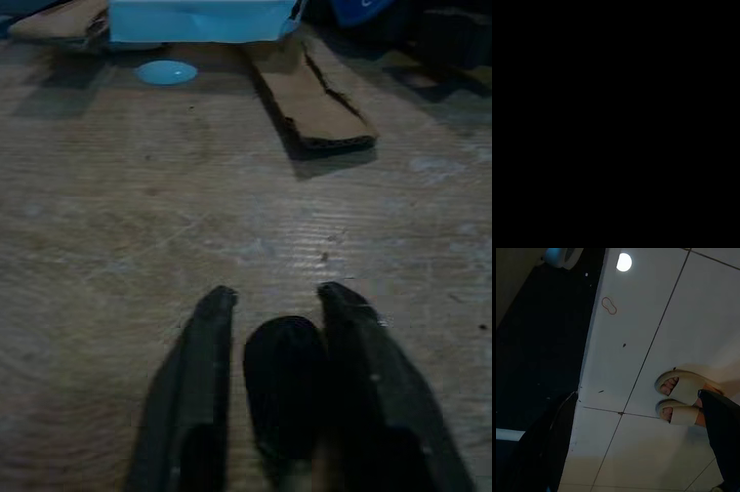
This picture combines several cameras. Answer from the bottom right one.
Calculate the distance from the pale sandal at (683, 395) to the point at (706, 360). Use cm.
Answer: 14.9 centimetres
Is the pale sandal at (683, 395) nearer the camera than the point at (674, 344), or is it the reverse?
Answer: the point at (674, 344)
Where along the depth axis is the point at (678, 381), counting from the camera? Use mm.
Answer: 700 millimetres
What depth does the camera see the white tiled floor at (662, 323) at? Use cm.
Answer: 59.1 centimetres
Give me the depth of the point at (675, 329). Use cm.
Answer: 60.3 centimetres
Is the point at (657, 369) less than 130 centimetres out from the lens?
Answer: yep
